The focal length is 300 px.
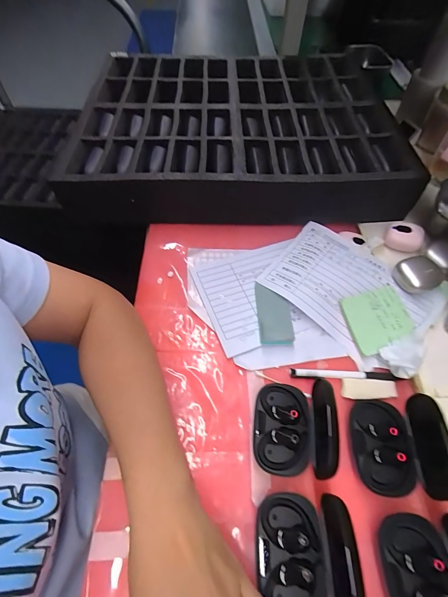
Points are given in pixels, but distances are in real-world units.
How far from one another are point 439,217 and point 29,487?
567 millimetres

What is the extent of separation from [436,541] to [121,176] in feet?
1.755

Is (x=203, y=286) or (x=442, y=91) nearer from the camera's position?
(x=203, y=286)

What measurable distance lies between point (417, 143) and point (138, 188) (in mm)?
557

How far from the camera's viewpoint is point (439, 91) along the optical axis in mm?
548

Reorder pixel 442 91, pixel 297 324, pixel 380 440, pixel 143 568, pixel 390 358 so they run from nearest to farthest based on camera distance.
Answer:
pixel 143 568
pixel 380 440
pixel 390 358
pixel 297 324
pixel 442 91

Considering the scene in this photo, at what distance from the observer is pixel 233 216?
18.92 inches

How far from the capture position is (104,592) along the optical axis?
24.8 centimetres

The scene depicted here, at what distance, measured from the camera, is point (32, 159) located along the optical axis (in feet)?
2.698

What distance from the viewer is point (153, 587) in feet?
0.682

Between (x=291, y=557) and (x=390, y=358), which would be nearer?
(x=291, y=557)

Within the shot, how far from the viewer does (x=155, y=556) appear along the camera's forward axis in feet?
0.711

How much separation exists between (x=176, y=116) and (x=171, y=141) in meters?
0.084

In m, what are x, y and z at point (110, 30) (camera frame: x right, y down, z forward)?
(-0.311, -0.733, 0.815)

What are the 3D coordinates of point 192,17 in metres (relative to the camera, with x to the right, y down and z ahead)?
(-0.210, -1.889, 2.001)

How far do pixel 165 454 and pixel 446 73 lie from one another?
78.4cm

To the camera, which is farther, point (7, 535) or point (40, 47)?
point (40, 47)

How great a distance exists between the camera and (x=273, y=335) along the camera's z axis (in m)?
0.370

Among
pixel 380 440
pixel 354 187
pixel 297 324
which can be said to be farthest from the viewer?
pixel 354 187

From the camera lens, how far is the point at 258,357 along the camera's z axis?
364mm

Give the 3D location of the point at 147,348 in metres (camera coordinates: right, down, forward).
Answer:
(-0.083, 0.054, 0.324)

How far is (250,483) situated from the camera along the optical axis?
0.973 feet

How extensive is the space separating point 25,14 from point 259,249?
3.474 feet
